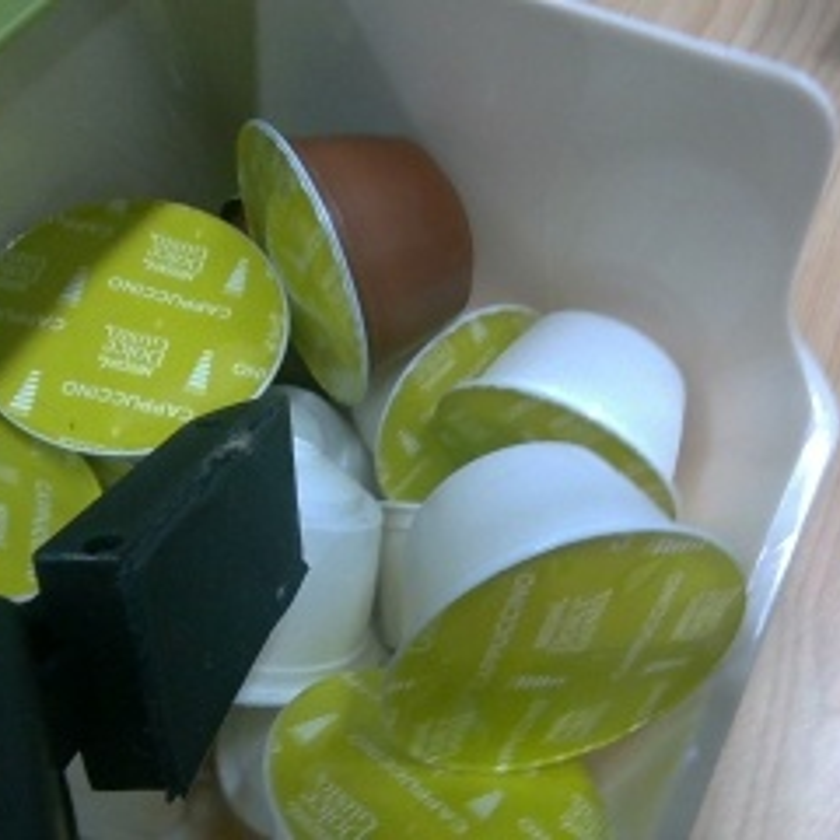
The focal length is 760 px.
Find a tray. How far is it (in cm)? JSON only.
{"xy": [621, 159], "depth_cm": 13.5}
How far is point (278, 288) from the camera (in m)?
0.147
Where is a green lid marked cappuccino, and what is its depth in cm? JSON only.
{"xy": [124, 323], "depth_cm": 13.6}
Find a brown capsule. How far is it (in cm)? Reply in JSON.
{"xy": [386, 236], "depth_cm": 12.6}
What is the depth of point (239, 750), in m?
0.114
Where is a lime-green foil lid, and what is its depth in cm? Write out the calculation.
Pixel: (547, 603)
Endpoints: (404, 735), (736, 569)
Apparent size = √((736 − 404)² + (735 − 569)²) = 371 px
Actual size ≈ 5.2 cm
Distance from the camera = focal length × actual size / apparent size = 760 × 5.2 / 371 = 10.7 cm
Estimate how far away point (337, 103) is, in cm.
14.9
